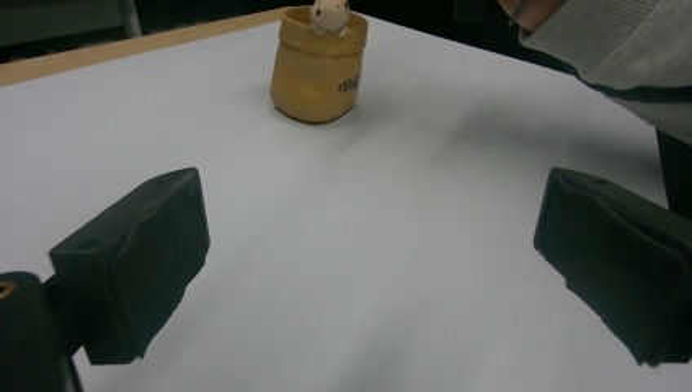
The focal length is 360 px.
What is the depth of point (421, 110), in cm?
36.7
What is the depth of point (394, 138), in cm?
31.6
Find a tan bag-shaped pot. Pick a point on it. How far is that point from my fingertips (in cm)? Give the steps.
Where the fingertips would meet: pixel (377, 202), depth ~ 11.2 cm
Tan bag-shaped pot: pixel (319, 62), depth ~ 27.9 cm
Ahead = object depth - fingertip depth = 27.9 - 11.2 = 16.7 cm
Right of the fingertips ~ -3.1 cm
Down from the fingertips ~ -10.7 cm
Total distance = sqrt(ahead**2 + right**2 + down**2) = sqrt(16.7**2 + (-3.1)**2 + (-10.7)**2) = 20.1 cm
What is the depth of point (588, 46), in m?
0.271
